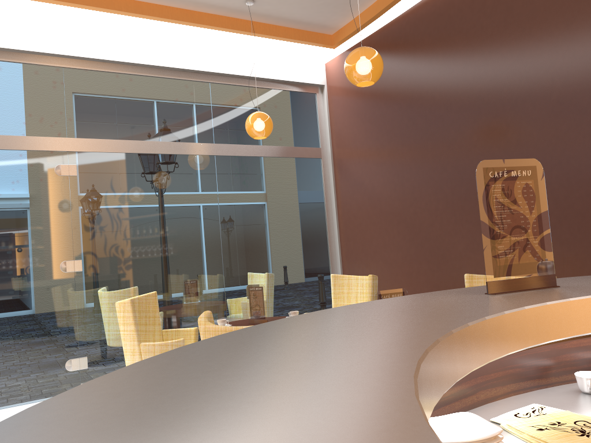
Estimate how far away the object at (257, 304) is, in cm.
440.4
